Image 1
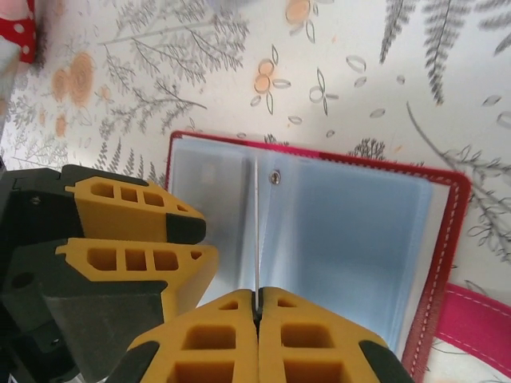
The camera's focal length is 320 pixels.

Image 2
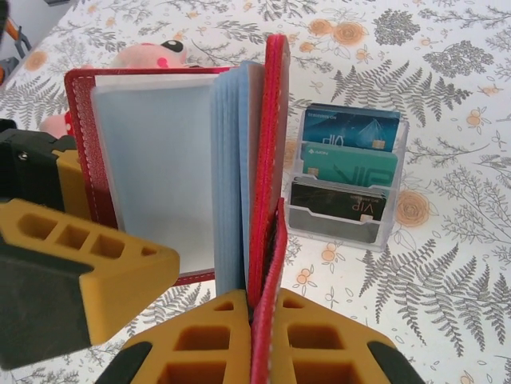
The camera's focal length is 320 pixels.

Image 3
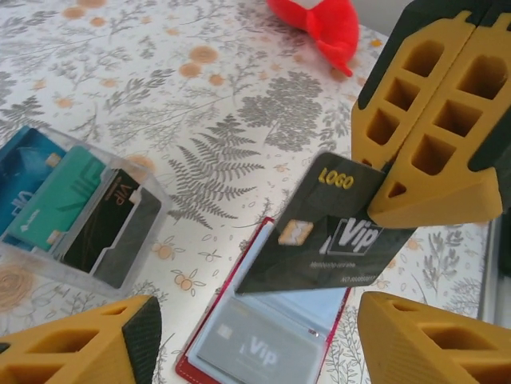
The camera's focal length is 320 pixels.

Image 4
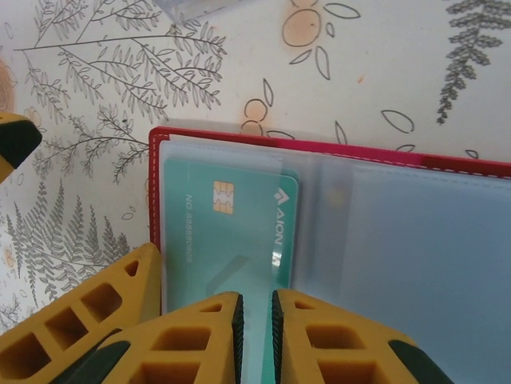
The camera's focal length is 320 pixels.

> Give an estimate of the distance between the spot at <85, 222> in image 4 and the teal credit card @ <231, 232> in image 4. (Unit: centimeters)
11.0
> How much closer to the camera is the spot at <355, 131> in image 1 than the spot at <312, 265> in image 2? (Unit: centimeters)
19.7
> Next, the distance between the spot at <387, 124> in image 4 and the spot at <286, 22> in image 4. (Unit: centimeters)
4.6
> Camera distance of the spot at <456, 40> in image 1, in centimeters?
11.1
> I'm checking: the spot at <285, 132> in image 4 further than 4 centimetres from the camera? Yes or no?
yes
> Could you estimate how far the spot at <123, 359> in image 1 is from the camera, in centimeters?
5.8
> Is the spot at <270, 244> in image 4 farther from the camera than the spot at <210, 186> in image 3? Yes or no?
no
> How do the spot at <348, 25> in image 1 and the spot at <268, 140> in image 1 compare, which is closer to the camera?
spot at <348, 25> in image 1
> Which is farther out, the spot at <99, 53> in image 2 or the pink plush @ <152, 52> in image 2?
spot at <99, 53> in image 2
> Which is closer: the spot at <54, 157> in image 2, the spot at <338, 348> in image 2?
spot at <338, 348> in image 2
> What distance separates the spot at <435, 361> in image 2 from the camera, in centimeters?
28.1
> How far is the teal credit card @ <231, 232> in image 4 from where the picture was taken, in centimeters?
11.2
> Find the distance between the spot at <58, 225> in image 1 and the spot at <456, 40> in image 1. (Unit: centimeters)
17.3
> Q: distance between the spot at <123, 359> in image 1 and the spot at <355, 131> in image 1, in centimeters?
11.6
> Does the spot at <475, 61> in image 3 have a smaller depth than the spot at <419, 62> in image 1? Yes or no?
yes
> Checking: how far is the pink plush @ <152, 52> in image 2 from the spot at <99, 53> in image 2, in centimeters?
20.4
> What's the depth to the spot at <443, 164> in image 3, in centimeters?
10.1
